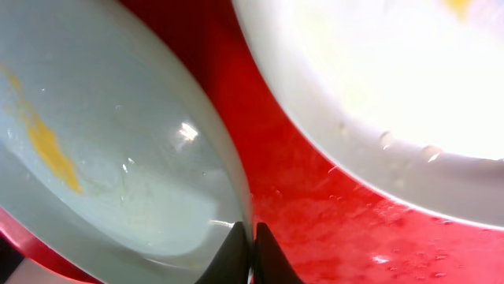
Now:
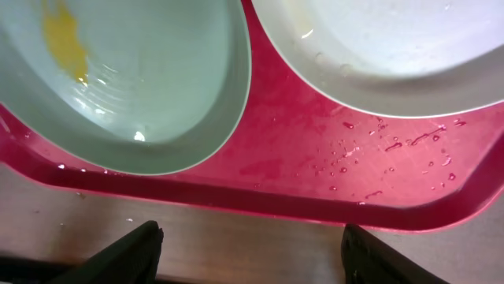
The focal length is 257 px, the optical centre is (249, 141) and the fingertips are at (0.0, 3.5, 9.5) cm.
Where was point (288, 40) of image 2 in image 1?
[334, 125]
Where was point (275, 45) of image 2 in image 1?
[310, 139]
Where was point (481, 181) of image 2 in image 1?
out of view
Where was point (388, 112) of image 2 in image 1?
out of view
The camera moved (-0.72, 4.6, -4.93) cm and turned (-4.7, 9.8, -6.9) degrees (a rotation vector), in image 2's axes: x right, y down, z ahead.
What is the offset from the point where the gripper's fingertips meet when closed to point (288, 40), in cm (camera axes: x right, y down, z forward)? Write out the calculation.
Match in image 1: (334, 125)
Lens distortion: small
Corrected for the turn = (334, 125) rotated by (4.7, -9.8, 6.9) degrees = (290, 112)
Disparity in y = 112 - 40 = 72 px
Pixels from centre = 112 - 141 = -29 px
Depth = (focal length · move down - pixels from centre · move ahead) / disparity = (257 · 4.6 - (-29) · (-4.93)) / 72 = (1182.2 - 142.97) / 72 = 1039.23 / 72 = 14.4 cm
Right of the camera = (x - centre x) · depth / focal length = (288 - 249) · 14.4 / 257 = 2.2 cm
Down from the camera = (y - centre y) · depth / focal length = (40 - 141) · 14.4 / 257 = -5.7 cm
Offset = (right, down, depth) - fingertips = (2.2, -5.7, 14.4) - (0.0, 3.5, 9.5) = (2.2, -9.2, 4.9) cm
If I closed now, would that point be between the fingertips? no
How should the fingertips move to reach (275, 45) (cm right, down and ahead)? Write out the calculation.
Match in image 1: (310, 139)
Lens distortion: small
Corrected for the turn = (310, 139) rotated by (4.7, -9.8, 6.9) degrees = (266, 123)
Disparity in y = 123 - 45 = 78 px
Pixels from centre = 123 - 141 = -18 px
Depth = (focal length · move down - pixels from centre · move ahead) / disparity = (257 · 4.6 - (-18) · (-4.93)) / 78 = (1182.2 - 88.74) / 78 = 1093.46 / 78 = 14.0 cm
Right of the camera = (x - centre x) · depth / focal length = (275 - 249) · 14.0 / 257 = 1.4 cm
Down from the camera = (y - centre y) · depth / focal length = (45 - 141) · 14.0 / 257 = -5.2 cm
Offset = (right, down, depth) - fingertips = (1.4, -5.2, 14.0) - (0.0, 3.5, 9.5) = (1.4, -8.7, 4.5) cm
If I closed now, would that point be between the fingertips? no
